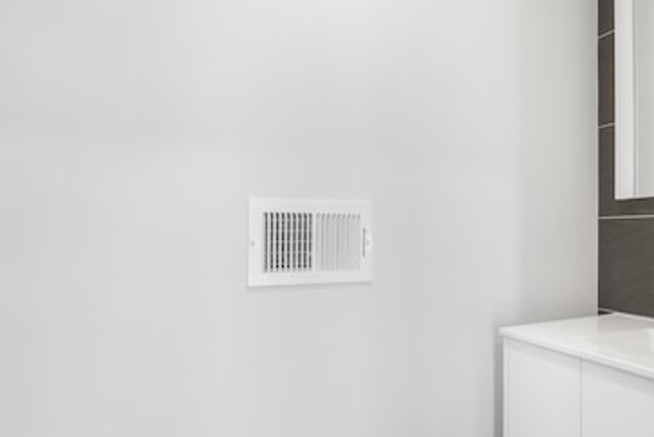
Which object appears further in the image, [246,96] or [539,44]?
[539,44]

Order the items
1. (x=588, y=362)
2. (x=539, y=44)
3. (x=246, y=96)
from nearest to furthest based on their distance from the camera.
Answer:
1. (x=588, y=362)
2. (x=246, y=96)
3. (x=539, y=44)

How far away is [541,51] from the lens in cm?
134

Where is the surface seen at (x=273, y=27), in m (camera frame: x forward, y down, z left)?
(1.12, -0.41, 0.10)

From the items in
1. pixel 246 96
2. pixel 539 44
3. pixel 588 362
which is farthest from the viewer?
pixel 539 44

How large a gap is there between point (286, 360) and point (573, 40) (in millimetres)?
1218

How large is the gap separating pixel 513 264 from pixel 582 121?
0.51m

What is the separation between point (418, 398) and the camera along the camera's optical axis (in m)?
1.20

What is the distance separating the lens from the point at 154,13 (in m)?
1.06

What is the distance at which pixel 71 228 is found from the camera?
1.00 metres

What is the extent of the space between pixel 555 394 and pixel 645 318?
463mm

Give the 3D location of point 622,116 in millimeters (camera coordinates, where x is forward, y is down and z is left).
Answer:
(1324, -303, -871)

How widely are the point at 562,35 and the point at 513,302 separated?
0.80 m

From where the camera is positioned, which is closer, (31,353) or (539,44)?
(31,353)

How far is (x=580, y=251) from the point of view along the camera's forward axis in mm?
1383

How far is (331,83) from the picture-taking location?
3.78ft

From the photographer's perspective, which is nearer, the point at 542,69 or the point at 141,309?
the point at 141,309

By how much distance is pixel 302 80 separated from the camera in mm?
1134

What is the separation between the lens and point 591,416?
0.92 m

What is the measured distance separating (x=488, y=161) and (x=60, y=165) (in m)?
0.94

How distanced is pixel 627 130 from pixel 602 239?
0.33m

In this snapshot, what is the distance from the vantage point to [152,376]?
1.03 metres

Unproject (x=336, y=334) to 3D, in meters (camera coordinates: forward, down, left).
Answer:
(1.15, 0.27, -0.03)
